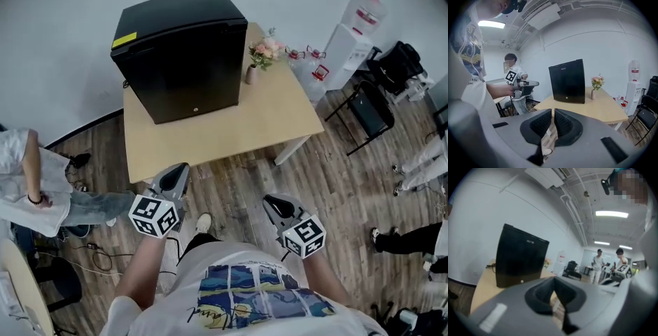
Operator: Can you tell how far the surface at (591, 222) is from the camera?
Robot: ~9.0 ft
Operator: Based on this photo, what's the distance between the fridge at (520, 257) and the surface at (531, 278)?
Robot: ~0.8 ft
Operator: distance the surface at (528, 231) and the surface at (571, 216)
Robot: ~8.8 ft
